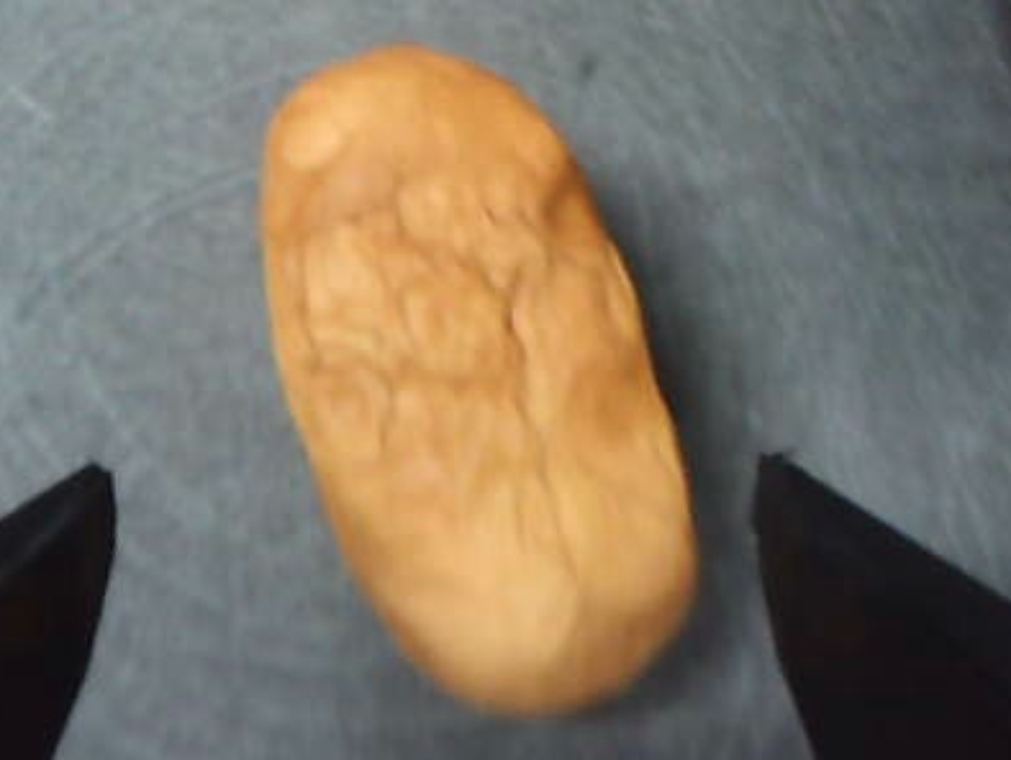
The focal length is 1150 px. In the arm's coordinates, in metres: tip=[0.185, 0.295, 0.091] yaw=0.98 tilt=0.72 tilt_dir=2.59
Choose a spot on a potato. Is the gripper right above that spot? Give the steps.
Potato: pixel (478, 365)
Where the gripper would land: (445, 522)
Offset right in the picture ≈ 0.003 m
Offset up in the picture ≈ 0.020 m
Picture right, in the arm's axes = (cos(yaw), sin(yaw)) = (cos(0.98), sin(0.98)) = (0.557, 0.830)
Picture up, in the arm's axes = (-sin(yaw), cos(yaw)) = (-0.830, 0.557)
Move = offset right × picture right + offset up × picture up = 0.003 × (0.557, 0.830) + 0.020 × (-0.830, 0.557) = (-0.015, 0.014) m
New position = tip + move = (0.185, 0.295) + (-0.015, 0.014) = (0.170, 0.309) m
Distance to move = √((-0.015)² + 0.014²) = 0.021 m
Lined up (within 0.02 m)? 0.021 ≥ 0.02, so no
